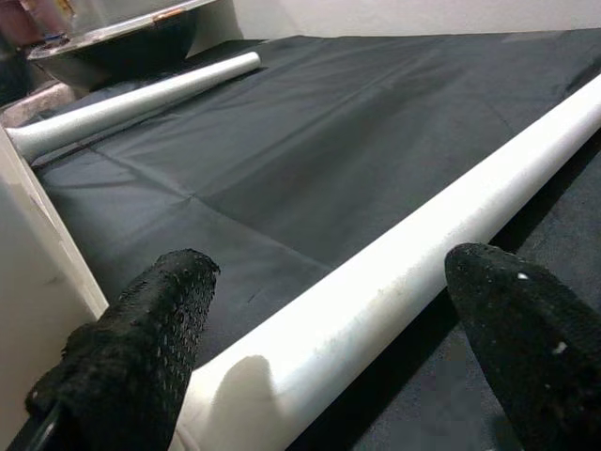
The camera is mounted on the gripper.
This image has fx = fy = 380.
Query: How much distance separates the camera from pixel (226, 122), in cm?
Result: 49.1 cm
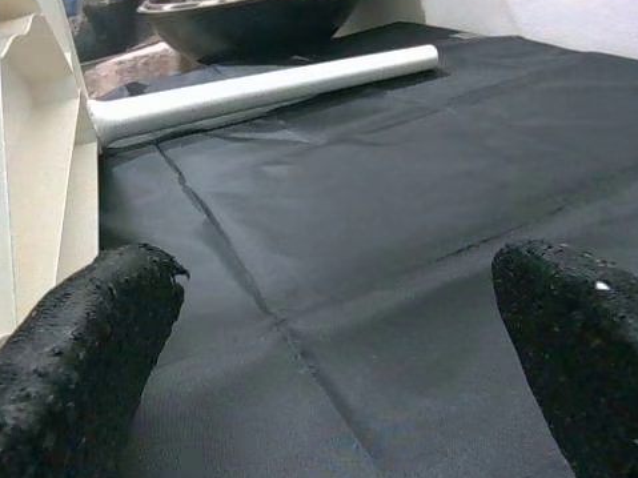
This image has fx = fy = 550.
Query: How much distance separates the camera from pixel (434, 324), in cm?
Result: 26.6 cm
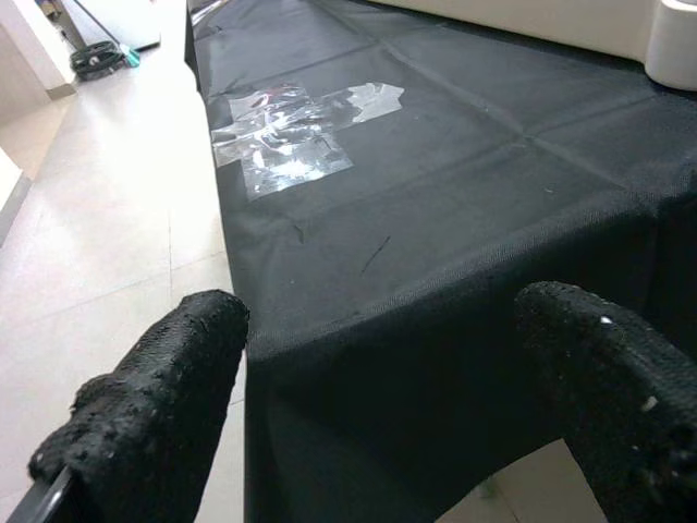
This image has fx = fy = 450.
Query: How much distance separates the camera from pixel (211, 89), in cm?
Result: 38.6 cm
